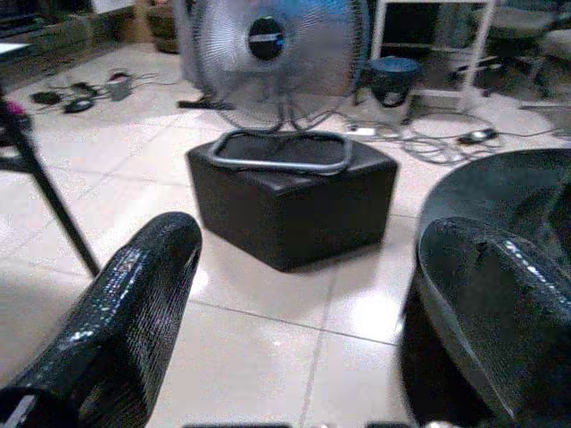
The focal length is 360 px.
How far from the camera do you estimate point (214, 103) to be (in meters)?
0.961

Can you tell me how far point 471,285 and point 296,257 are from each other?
96.3 centimetres

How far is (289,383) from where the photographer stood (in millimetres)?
830

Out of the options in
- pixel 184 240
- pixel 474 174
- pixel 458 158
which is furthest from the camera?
pixel 458 158

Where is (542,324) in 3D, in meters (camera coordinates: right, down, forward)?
(0.045, 0.020, 0.065)

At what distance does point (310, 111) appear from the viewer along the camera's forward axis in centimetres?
92.3

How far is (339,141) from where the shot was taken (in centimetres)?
105.6

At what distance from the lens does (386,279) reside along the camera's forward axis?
1.023 m

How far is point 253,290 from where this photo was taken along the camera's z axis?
102.0cm

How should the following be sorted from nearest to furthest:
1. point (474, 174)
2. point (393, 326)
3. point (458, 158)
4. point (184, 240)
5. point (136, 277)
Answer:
point (136, 277), point (184, 240), point (474, 174), point (393, 326), point (458, 158)

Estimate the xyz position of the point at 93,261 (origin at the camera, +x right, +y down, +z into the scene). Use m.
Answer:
(-0.505, 0.129, 0.945)

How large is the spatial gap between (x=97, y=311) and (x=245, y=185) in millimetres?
901

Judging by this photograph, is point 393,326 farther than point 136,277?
Yes

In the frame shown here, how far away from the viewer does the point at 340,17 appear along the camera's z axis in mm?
818

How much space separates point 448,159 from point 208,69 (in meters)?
1.012

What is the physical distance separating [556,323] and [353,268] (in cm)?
101.5

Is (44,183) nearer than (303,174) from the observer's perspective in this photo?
Yes

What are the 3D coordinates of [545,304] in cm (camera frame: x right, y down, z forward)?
(4.6, 1.6, 6.5)

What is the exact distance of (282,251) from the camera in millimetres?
1013

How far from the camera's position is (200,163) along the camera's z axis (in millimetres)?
1035

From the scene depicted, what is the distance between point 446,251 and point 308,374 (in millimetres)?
832

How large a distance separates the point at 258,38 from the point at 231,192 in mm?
396

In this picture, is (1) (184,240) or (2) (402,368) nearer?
(1) (184,240)
